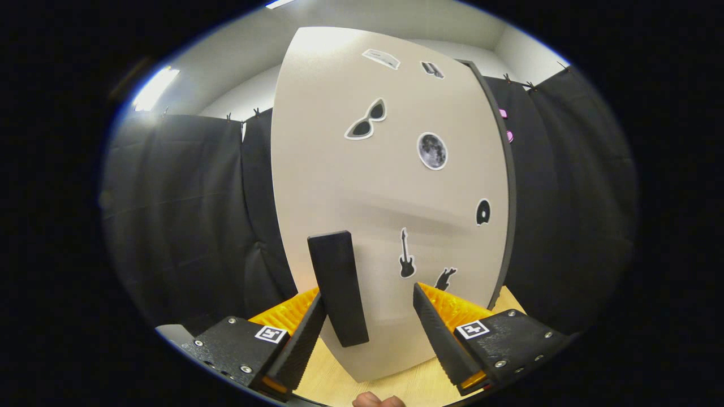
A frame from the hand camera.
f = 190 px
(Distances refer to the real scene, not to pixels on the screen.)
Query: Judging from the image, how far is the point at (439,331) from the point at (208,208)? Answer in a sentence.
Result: My estimate is 1152 millimeters.
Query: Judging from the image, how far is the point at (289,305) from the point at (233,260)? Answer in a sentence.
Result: My estimate is 1048 millimeters.
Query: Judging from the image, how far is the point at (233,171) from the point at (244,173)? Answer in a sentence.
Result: My estimate is 78 millimeters.
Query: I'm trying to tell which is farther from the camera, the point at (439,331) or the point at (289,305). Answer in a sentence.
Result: The point at (289,305) is the farther one.
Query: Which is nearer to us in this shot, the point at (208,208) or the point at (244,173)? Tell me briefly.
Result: The point at (208,208), by the look of it.
